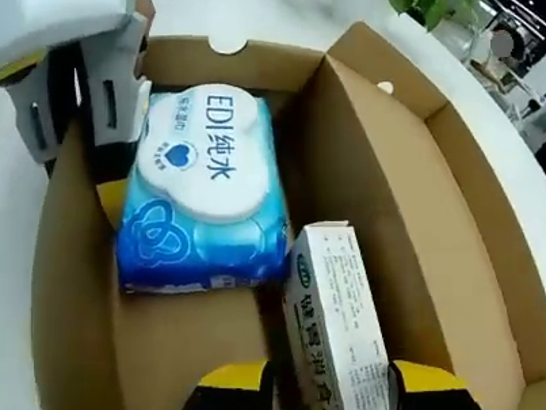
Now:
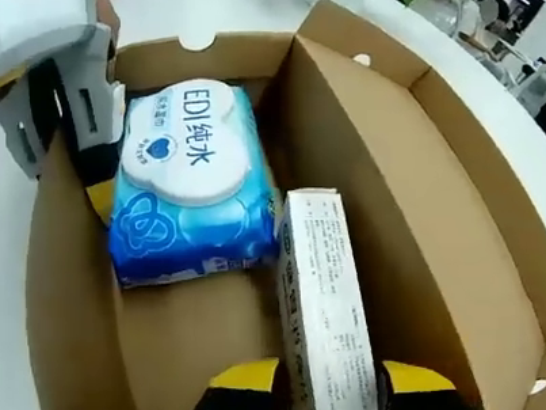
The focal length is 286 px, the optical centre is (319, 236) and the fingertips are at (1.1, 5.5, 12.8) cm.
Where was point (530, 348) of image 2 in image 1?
[512, 387]
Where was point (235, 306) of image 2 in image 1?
[239, 322]
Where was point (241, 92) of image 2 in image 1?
[264, 105]
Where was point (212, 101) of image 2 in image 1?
[235, 110]
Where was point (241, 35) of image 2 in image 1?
[272, 47]
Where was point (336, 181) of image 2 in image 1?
[349, 210]
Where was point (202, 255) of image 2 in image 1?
[212, 272]
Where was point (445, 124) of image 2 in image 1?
[455, 160]
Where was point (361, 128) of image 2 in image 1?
[382, 161]
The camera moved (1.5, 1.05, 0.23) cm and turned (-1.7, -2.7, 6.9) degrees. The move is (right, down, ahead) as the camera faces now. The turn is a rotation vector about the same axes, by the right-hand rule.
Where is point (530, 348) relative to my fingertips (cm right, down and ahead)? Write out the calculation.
Match in image 1: (512, 387)
Lens distortion: too large to triangulate
Depth ~ 14.5 cm
Right of the camera ~ 14.4 cm
Down from the camera ~ 7.6 cm
From the fingertips = (right, down, depth) - fingertips = (14.4, 7.6, 14.5) - (1.1, 5.5, 12.8) = (13.3, 2.1, 1.7) cm
If I closed now, would that point be between the fingertips? no
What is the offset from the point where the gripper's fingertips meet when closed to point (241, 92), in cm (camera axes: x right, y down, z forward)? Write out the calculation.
Match in image 1: (264, 105)
Lens distortion: too large to triangulate
Depth ~ 19.0 cm
Right of the camera ~ -5.8 cm
Down from the camera ~ -10.8 cm
From the fingertips = (right, down, depth) - fingertips = (-5.8, -10.8, 19.0) - (1.1, 5.5, 12.8) = (-6.9, -16.3, 6.2) cm
If I closed now, would that point be between the fingertips? no
